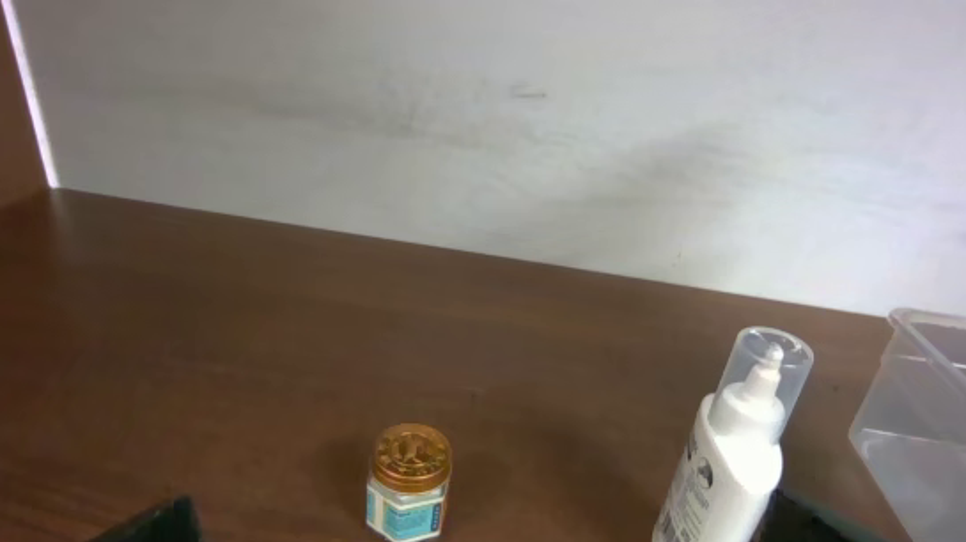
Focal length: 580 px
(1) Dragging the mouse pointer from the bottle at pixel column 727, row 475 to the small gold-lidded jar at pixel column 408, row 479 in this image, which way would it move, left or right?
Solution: left
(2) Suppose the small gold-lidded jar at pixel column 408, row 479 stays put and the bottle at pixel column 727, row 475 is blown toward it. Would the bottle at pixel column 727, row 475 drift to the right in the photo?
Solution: no
